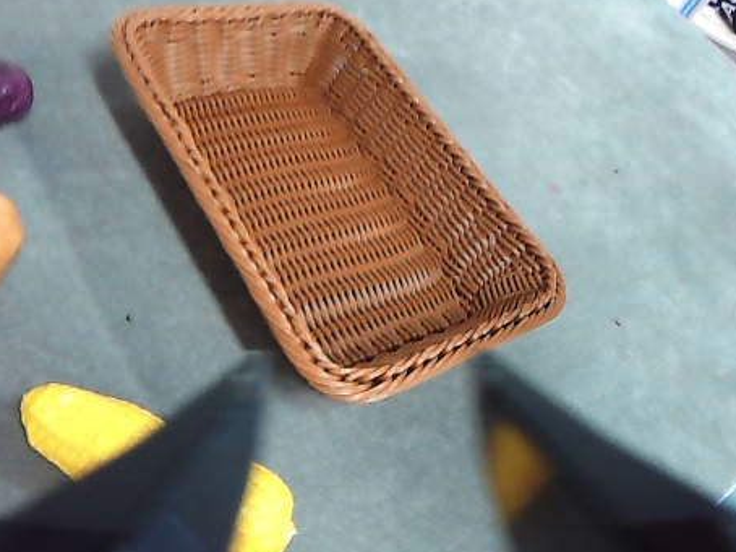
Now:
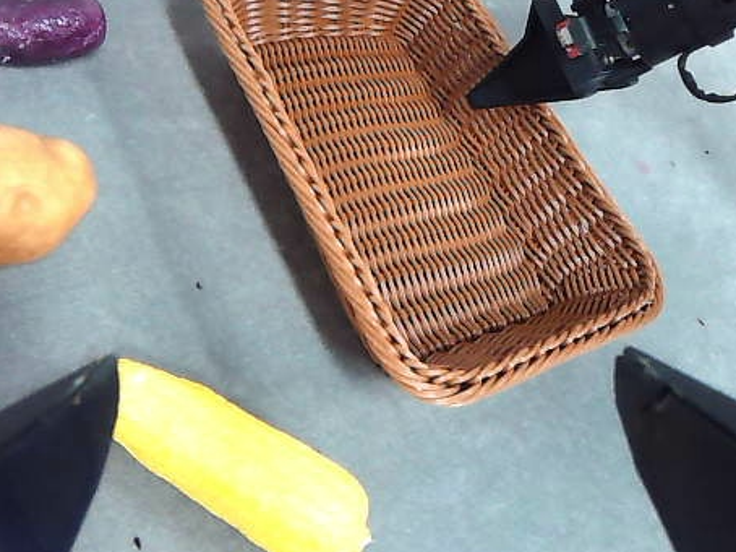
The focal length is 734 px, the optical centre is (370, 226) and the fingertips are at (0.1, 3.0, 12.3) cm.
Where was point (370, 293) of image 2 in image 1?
[283, 305]
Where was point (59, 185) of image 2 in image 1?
out of view
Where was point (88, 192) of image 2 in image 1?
[15, 235]
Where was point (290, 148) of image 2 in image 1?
[205, 184]
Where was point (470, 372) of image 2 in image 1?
[381, 369]
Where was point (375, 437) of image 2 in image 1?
[304, 445]
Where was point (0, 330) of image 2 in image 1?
out of view
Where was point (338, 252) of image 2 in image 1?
[252, 272]
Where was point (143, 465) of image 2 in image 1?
[69, 476]
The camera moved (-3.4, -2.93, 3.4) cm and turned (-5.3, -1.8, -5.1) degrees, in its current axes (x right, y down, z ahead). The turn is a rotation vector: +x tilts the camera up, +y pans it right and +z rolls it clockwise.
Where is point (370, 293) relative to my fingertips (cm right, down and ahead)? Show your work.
In image 1: (283, 305)
Lens distortion: small
Without the rotation = (283, 305) rotated by (5.3, 1.8, 5.1) degrees = (303, 230)
Disparity in x = 303 - 370 = -67 px
Pixels from centre = 303 - 370 = -67 px
Depth = (focal length * move right - pixels from centre * move ahead) / disparity = (734 * (-3.4) - (-67) * 3.4) / (-67) = (-2495.6 - (-227.8)) / (-67) = -2267.8 / (-67) = 33.8 cm
Right of the camera = (x - centre x) * depth / focal length = (370 - 370) * 33.8 / 734 = 0.0 cm
Down from the camera = (y - centre y) * depth / focal length = (293 - 226) * 33.8 / 734 = 3.1 cm
Offset = (right, down, depth) - fingertips = (0.0, 3.1, 33.8) - (0.1, 3.0, 12.3) = (-0.1, 0.1, 21.5) cm
Between the fingers? no
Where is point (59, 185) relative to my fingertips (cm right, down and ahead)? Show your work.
In image 1: out of view, so can't triangulate
Depth by eye: about 31.9 cm
Right of the camera = (x - centre x) * depth / focal length = (59 - 370) * 31.9 / 734 = -13.5 cm
Down from the camera = (y - centre y) * depth / focal length = (185 - 226) * 31.9 / 734 = -1.8 cm
Offset = (right, down, depth) - fingertips = (-13.5, -1.8, 31.9) - (0.1, 3.0, 12.3) = (-13.6, -4.8, 19.6) cm
Between the fingers? no
